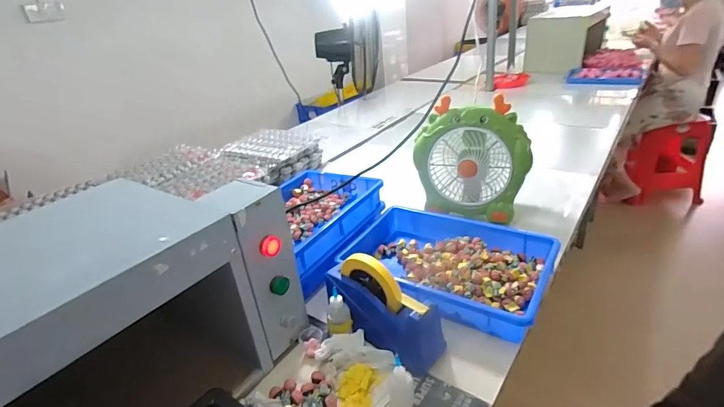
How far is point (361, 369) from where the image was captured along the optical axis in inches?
22.87

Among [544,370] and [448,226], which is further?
[544,370]

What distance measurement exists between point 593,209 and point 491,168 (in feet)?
4.976

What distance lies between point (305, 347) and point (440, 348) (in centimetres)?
21.6

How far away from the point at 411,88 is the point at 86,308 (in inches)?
83.14

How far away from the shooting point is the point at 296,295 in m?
0.633

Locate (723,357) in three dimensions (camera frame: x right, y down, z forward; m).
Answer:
(0.572, 0.244, 0.627)

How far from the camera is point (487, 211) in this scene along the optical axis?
919 mm

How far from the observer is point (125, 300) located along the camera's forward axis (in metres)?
0.420

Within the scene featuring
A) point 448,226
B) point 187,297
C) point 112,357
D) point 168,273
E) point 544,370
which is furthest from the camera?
point 544,370

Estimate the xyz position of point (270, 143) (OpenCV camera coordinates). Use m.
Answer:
(-0.256, -0.169, 1.114)

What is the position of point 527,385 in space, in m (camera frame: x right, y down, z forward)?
(0.840, 0.921, 2.013)

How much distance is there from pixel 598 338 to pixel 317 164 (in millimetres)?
1641

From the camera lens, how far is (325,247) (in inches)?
30.68

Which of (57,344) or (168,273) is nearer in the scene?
(57,344)

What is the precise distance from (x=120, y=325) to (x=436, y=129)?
28.44 inches

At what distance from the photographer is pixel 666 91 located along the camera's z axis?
86.94 inches

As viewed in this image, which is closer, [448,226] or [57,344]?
[57,344]

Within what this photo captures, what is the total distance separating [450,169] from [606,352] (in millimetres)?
1441

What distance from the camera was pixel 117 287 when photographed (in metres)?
0.408

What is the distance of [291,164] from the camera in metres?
1.056

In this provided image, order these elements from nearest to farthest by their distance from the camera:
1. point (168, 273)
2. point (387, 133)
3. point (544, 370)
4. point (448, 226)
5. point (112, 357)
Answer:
point (168, 273), point (112, 357), point (448, 226), point (387, 133), point (544, 370)

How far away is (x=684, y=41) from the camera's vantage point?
2.102 metres
